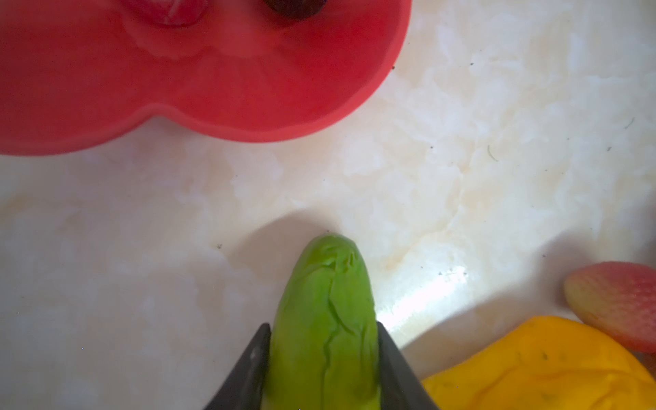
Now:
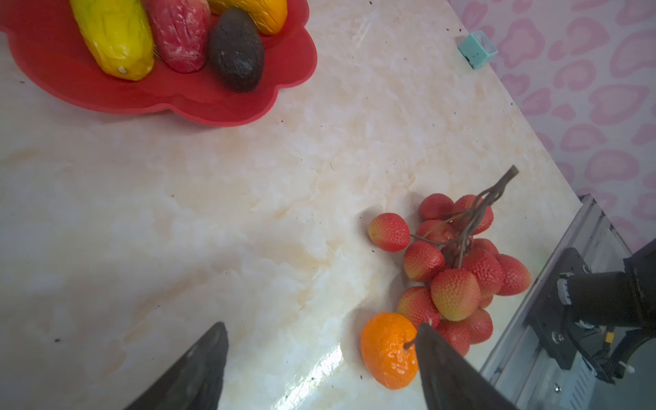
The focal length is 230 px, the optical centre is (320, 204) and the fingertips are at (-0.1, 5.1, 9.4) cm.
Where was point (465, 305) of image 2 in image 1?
out of view
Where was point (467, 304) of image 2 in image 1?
out of view
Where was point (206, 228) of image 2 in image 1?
[274, 299]
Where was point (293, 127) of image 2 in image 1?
[415, 77]
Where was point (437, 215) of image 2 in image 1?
out of view
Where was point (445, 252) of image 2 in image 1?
out of view
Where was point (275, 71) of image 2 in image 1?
out of view
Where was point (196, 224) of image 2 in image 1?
[259, 294]
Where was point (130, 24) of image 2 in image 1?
out of view
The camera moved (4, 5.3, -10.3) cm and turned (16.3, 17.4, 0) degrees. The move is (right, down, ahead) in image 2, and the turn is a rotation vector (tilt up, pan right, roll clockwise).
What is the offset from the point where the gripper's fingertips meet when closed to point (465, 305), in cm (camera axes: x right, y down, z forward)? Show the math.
Match in image 1: out of view, so can't triangulate
Depth by eye ≈ 17.9 cm
Right of the camera ≈ 11.3 cm
Down from the camera ≈ 7.4 cm
Offset = (right, down, depth) - fingertips = (11.3, 7.4, 17.9) - (-0.1, 5.1, 9.4) = (11.4, 2.3, 8.5) cm
Is that point where the fingertips would close? no
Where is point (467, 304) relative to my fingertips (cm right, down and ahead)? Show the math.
Match in image 1: out of view, so can't triangulate
Depth by eye ≈ 17.9 cm
Right of the camera ≈ 11.5 cm
Down from the camera ≈ 7.3 cm
Offset = (right, down, depth) - fingertips = (11.5, 7.3, 17.9) - (-0.1, 5.1, 9.4) = (11.6, 2.2, 8.5) cm
Is that point where the fingertips would close? no
